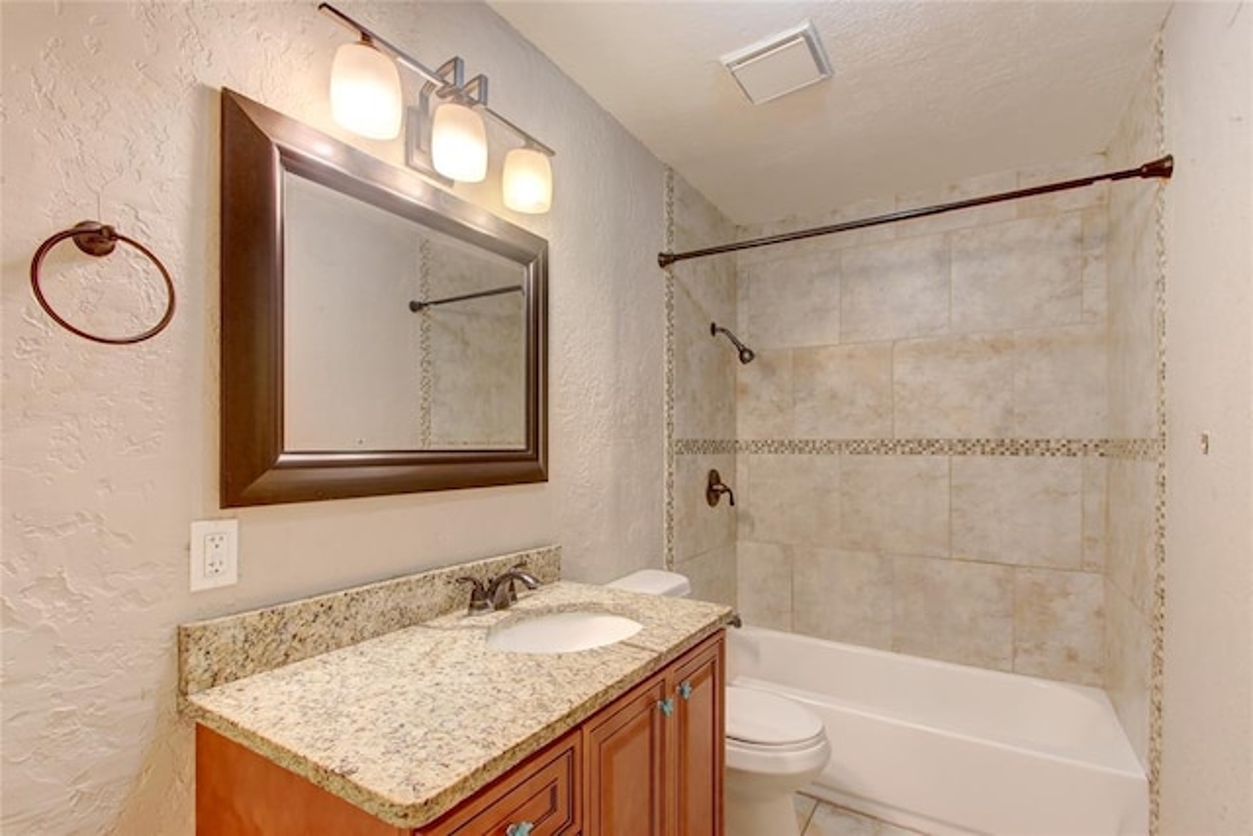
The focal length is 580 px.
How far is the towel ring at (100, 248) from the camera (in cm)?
84.3
